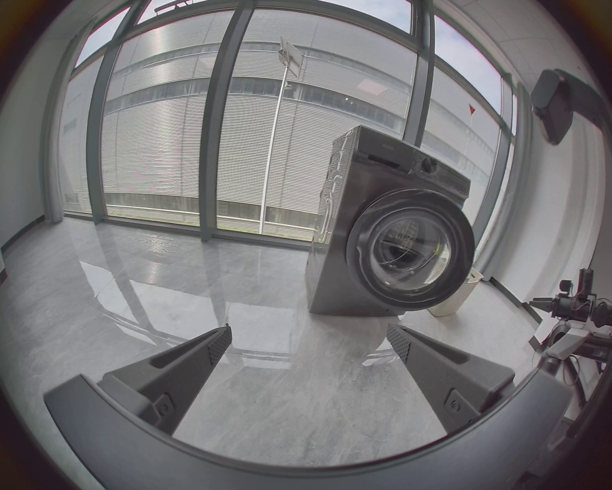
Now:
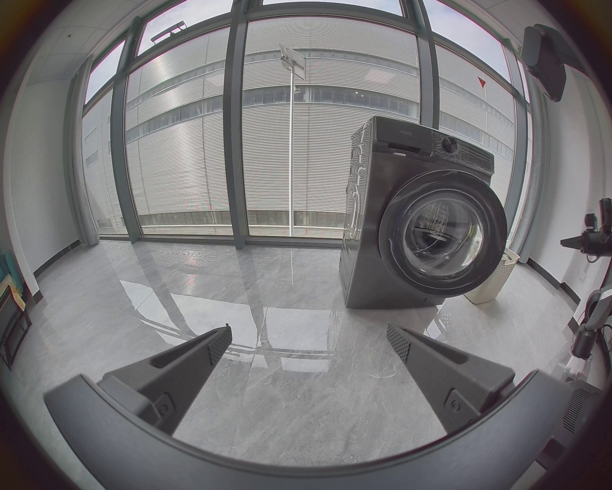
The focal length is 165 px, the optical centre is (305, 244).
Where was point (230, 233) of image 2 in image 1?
[197, 223]
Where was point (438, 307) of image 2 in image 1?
[399, 317]
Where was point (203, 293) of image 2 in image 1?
[164, 285]
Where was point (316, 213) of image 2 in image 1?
[289, 211]
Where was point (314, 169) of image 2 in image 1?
[291, 169]
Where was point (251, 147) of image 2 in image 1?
[231, 136]
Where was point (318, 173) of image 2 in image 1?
[295, 173]
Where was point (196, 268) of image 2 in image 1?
[159, 258]
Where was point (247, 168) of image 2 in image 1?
[224, 157]
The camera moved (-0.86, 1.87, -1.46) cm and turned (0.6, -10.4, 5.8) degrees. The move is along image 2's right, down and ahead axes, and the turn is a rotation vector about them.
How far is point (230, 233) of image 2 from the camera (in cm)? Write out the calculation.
In image 1: (197, 223)
Lens distortion: too large to triangulate
Depth ≈ 147.3 cm
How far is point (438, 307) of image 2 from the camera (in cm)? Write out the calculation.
In image 1: (399, 317)
Lens distortion: too large to triangulate
Depth ≈ 77.0 cm
